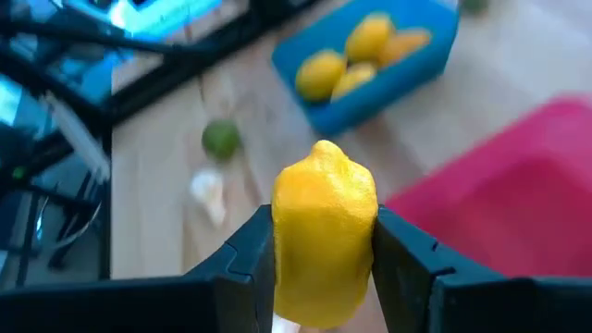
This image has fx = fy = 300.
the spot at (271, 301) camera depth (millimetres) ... 79
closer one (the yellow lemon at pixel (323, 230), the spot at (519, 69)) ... yellow lemon at pixel (323, 230)
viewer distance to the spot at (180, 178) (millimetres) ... 424
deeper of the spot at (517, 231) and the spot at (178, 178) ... spot at (178, 178)
